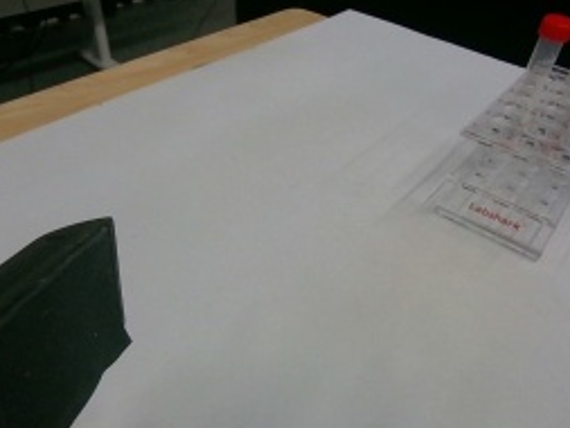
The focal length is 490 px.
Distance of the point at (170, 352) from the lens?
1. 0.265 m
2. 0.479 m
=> 1
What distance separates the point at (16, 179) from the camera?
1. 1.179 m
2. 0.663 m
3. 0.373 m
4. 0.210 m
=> 3
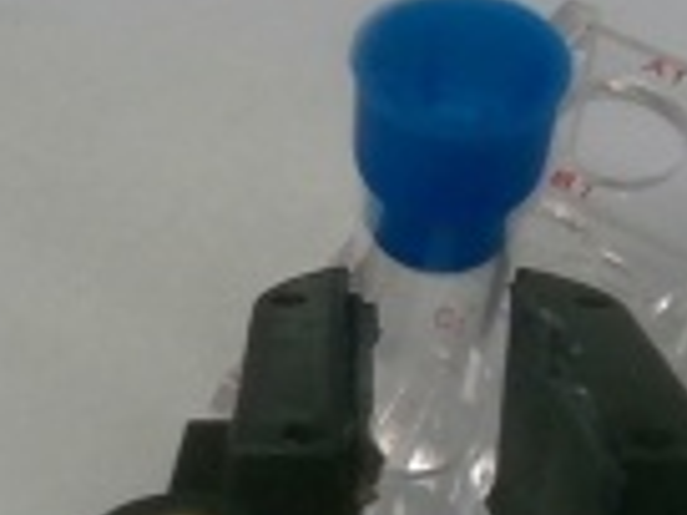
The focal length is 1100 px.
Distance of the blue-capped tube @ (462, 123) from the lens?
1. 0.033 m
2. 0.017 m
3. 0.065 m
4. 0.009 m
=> 3
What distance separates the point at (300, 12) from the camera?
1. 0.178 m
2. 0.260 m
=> 2
